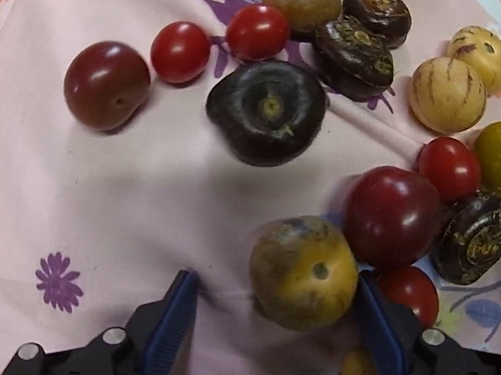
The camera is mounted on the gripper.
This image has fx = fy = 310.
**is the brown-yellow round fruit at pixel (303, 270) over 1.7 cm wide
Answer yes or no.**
yes

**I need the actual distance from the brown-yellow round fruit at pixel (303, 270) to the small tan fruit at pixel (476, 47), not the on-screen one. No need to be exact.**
Straight line: 16 cm.

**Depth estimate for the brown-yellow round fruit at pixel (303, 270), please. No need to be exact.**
That's 10 cm.

